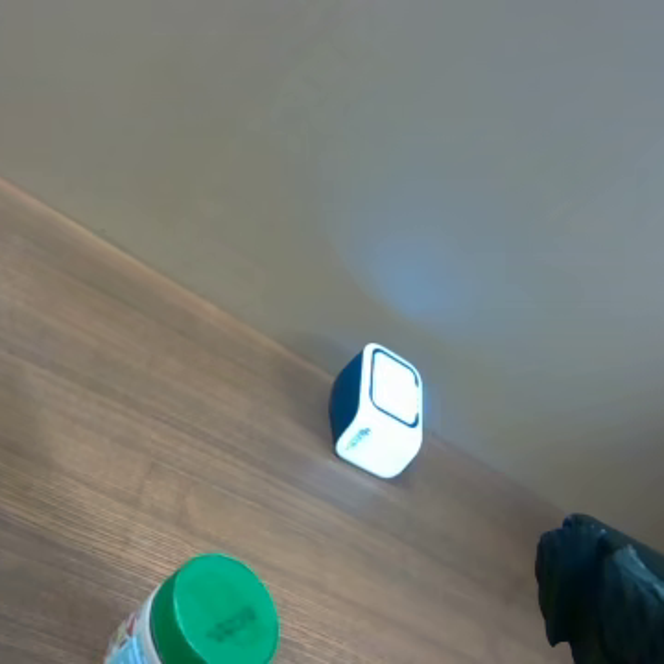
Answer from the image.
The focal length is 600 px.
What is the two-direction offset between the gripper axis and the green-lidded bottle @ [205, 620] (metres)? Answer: It's 0.022 m left and 0.112 m down in the gripper's frame.
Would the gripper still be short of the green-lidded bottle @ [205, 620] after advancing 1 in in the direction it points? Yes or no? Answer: yes
